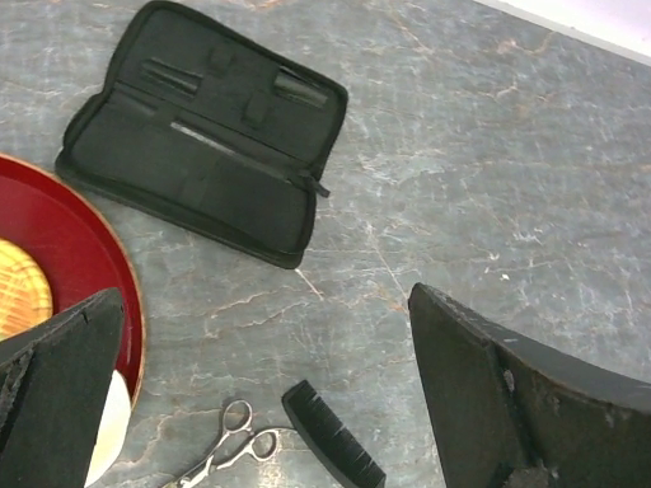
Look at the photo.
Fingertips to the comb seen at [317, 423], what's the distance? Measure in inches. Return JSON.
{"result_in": 12.5}
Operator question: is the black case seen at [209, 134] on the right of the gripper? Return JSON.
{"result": false}
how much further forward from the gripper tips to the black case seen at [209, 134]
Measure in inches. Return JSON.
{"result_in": 11.4}
